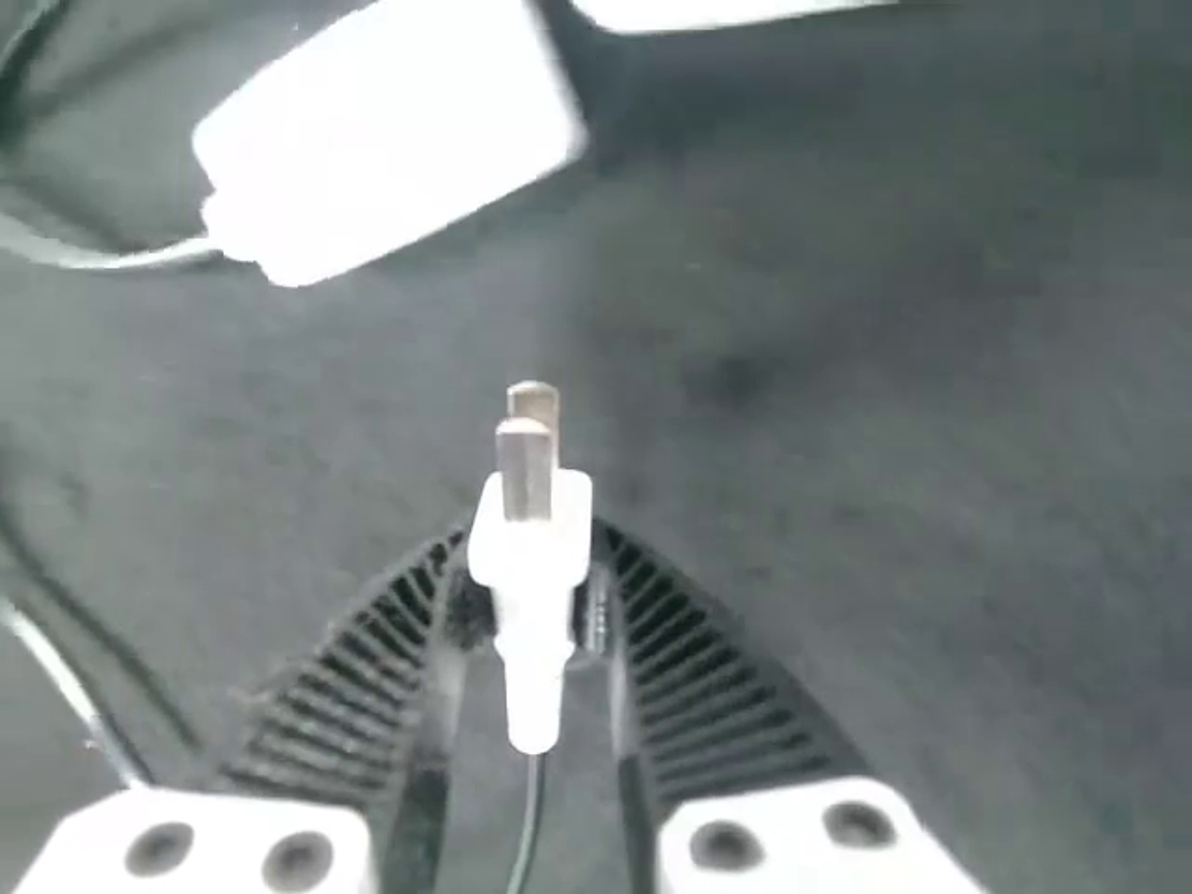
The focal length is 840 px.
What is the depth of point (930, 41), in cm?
11.4
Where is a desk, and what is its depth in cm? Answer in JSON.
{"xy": [894, 373], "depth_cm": 12.8}
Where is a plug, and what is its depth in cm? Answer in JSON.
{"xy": [531, 531], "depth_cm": 11.6}
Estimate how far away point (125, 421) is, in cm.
17.1
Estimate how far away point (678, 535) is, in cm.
14.6
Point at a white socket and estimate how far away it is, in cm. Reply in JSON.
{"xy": [382, 140], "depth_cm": 13.4}
